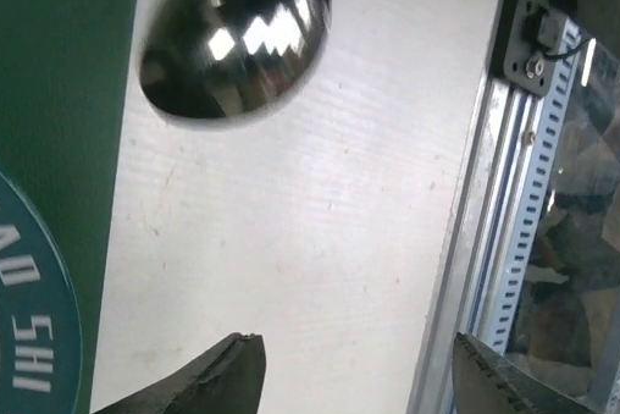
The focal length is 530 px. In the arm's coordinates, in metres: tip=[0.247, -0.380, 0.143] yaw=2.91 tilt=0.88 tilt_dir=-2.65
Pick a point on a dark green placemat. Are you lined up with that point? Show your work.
Dark green placemat: at (5, 49)
Going straight down, the gripper lands at: (168, 249)
Error right in the image: about -0.049 m
Error up in the image: about 0.081 m
Image right, in the arm's axes = (cos(yaw), sin(yaw)) = (cos(2.91), sin(2.91)) = (-0.973, 0.230)
Image up, in the arm's axes = (-sin(yaw), cos(yaw)) = (-0.230, -0.973)
Move = error right * image right + error up * image up = -0.049 * (-0.973, 0.230) + 0.081 * (-0.230, -0.973) = (0.029, -0.090) m
Goal = tip + move = (0.247, -0.380) + (0.029, -0.090) = (0.276, -0.470) m
Distance to move = sqrt(0.029^2 + (-0.090)^2) = 0.095 m
Lined up (within 0.02 m)? 0.095 >= 0.02, so no
